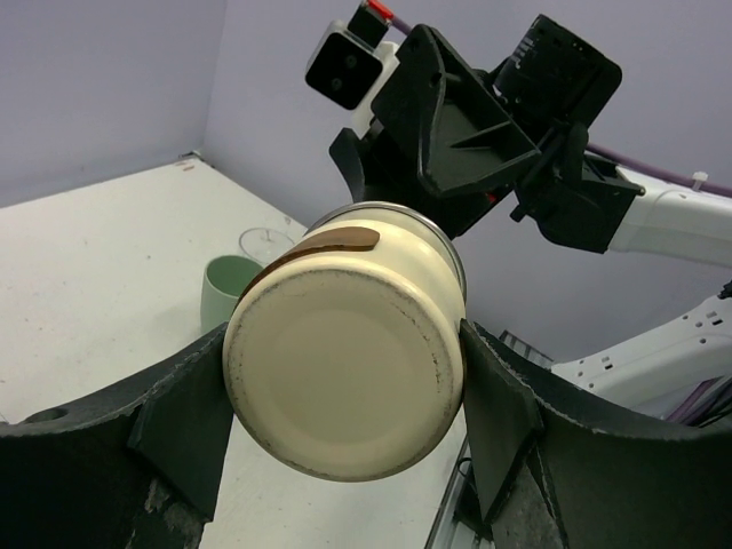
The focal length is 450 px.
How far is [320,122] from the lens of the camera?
82.2cm

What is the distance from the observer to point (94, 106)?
0.686 metres

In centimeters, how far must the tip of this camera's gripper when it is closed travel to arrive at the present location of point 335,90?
21.1

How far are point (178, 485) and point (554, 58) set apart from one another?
30.7 centimetres

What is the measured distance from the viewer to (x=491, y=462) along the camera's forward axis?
0.106 metres

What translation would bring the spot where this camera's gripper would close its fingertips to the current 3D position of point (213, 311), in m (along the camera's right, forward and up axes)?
(-0.180, 0.375, -0.015)

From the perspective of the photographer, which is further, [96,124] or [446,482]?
[96,124]

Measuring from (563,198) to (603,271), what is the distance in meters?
0.454

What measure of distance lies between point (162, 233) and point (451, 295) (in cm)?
66.7

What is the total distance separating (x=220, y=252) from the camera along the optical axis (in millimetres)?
714

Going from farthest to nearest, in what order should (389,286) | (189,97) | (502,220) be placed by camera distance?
1. (189,97)
2. (502,220)
3. (389,286)

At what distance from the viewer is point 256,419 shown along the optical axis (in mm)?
122

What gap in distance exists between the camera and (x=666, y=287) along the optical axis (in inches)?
26.88

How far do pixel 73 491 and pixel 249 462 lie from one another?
17.65 inches

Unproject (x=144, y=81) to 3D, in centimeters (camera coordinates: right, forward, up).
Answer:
(-38.4, 74.2, 33.0)

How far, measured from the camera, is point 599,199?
0.328 m

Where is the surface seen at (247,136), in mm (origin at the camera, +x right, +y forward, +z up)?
(-256, 906, 288)

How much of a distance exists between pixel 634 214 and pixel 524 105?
0.122 metres

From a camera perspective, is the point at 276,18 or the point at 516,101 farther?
the point at 276,18

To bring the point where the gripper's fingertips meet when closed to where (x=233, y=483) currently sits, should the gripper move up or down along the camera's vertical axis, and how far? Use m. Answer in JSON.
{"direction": "down", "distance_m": 0.184}

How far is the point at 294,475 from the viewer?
47.8 centimetres

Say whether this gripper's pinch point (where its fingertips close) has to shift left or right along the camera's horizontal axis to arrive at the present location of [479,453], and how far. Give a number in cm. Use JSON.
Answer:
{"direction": "right", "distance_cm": 3.6}

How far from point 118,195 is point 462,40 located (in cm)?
59.9

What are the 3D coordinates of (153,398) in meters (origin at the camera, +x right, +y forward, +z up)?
(-0.043, 0.087, -0.024)

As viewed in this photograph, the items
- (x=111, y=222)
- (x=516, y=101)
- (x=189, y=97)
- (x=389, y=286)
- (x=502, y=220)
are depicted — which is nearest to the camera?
(x=389, y=286)

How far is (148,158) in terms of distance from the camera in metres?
0.841

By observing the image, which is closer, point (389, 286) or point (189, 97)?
point (389, 286)
